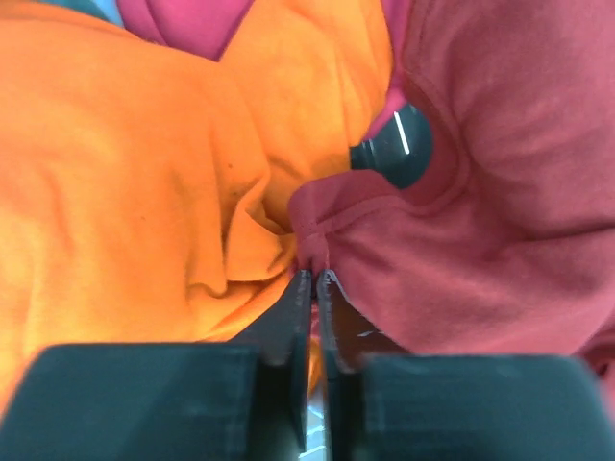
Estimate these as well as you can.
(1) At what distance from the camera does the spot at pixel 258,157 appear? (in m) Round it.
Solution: about 0.15 m
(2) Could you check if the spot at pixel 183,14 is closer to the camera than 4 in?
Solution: no
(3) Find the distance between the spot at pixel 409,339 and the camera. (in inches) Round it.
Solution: about 6 in
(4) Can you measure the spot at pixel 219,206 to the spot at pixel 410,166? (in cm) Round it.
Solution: about 12 cm
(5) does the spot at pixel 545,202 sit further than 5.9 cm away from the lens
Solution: yes
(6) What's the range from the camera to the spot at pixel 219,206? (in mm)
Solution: about 141 mm
